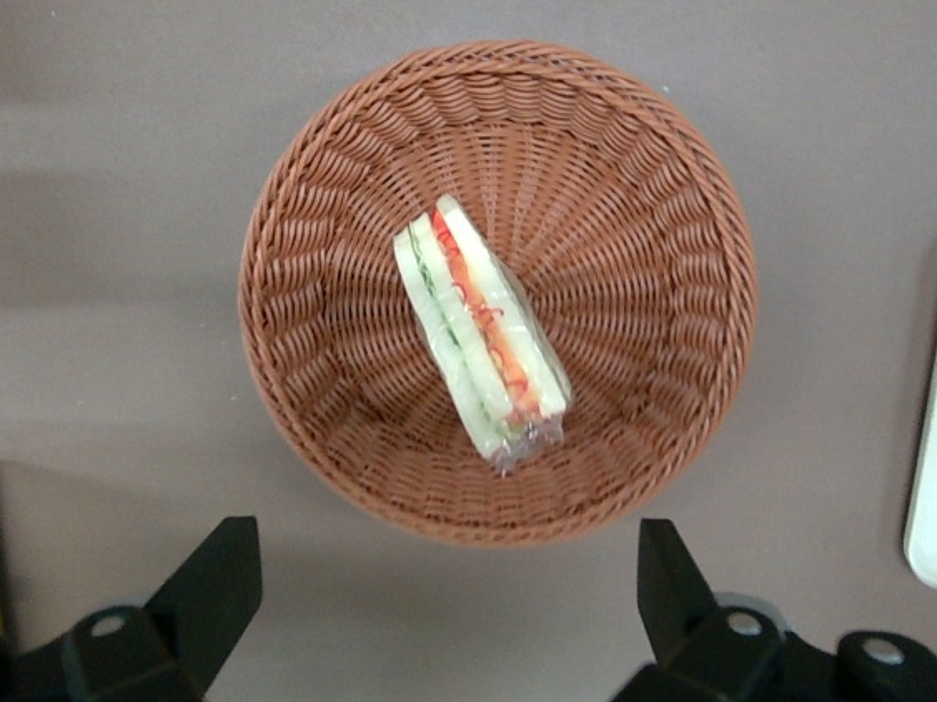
For the basket located at (315, 247), the width is 289 mm.
The sandwich located at (483, 330) is at a depth of 324 mm.
Between the sandwich located at (483, 330) and the basket located at (315, 247), the distance is 130 mm.
